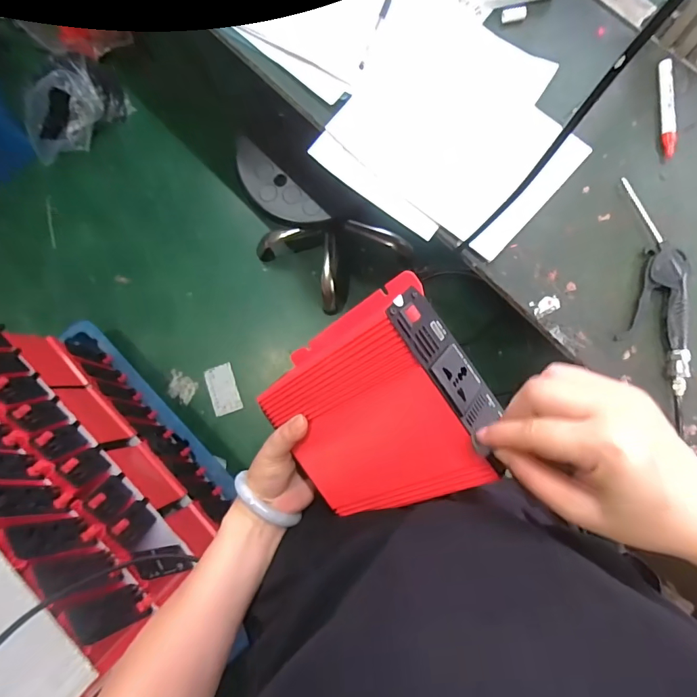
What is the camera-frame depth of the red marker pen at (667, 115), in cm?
58.9
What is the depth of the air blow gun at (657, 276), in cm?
56.6
